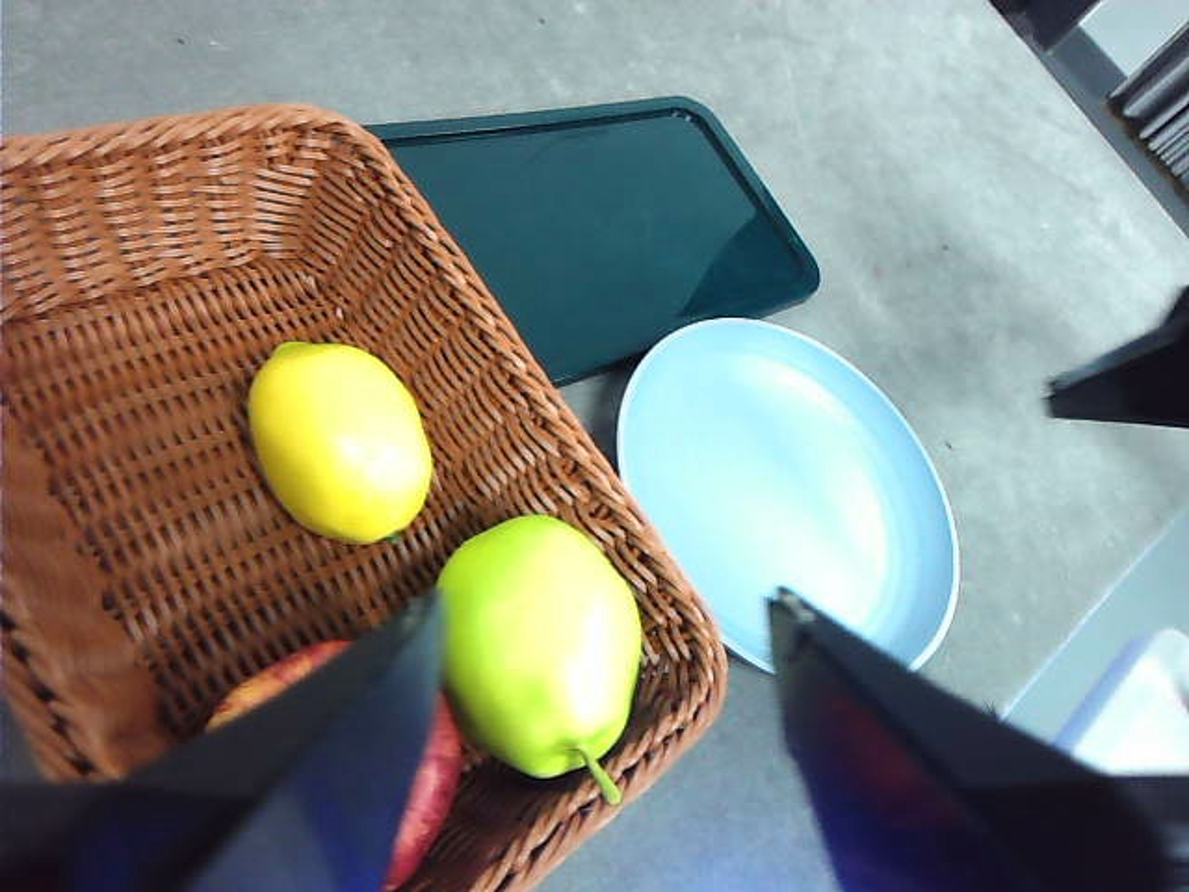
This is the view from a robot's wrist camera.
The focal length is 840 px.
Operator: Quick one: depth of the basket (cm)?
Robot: Approx. 32.1 cm.
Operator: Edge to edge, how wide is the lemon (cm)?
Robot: Approx. 5.8 cm.
